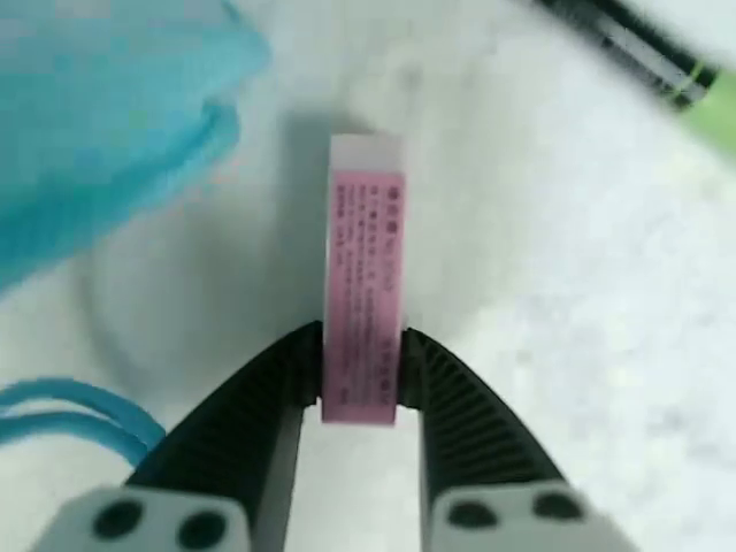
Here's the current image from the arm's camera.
In reality, the pink eraser is 17mm wide.
Judging from the image, the pink eraser is about 65mm long.
